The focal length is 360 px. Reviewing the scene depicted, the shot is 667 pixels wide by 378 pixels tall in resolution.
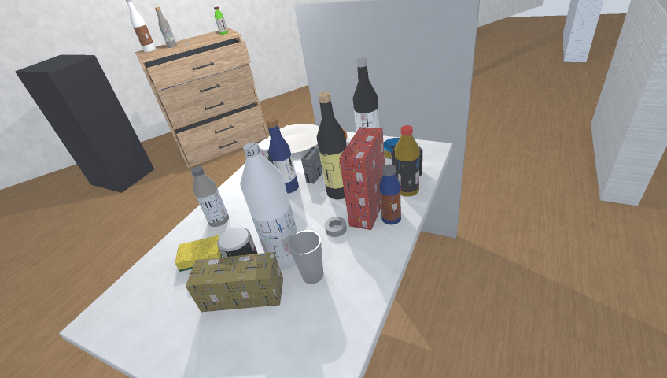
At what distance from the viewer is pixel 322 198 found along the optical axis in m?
1.05

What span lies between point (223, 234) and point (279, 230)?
0.442 feet

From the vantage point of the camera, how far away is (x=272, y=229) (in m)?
0.77

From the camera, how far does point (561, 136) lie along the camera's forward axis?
2292 millimetres

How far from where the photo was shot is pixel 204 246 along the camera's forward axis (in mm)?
906

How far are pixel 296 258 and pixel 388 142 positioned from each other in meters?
0.58

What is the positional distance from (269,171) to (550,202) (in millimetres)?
1670

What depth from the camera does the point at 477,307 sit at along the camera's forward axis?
143.4 centimetres

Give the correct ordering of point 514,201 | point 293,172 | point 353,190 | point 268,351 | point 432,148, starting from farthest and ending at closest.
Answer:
1. point 514,201
2. point 432,148
3. point 293,172
4. point 353,190
5. point 268,351

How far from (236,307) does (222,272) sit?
8.9 centimetres

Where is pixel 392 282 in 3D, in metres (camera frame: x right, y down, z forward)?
(0.128, 0.201, 0.781)

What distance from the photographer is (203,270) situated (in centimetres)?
75.9

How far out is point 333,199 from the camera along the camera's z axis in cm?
103.5

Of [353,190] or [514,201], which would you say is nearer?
[353,190]

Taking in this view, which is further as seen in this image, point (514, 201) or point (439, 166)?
point (514, 201)

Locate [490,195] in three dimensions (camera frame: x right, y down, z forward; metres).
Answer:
(0.843, 0.036, 1.944)

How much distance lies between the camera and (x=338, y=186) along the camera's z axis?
1.00m
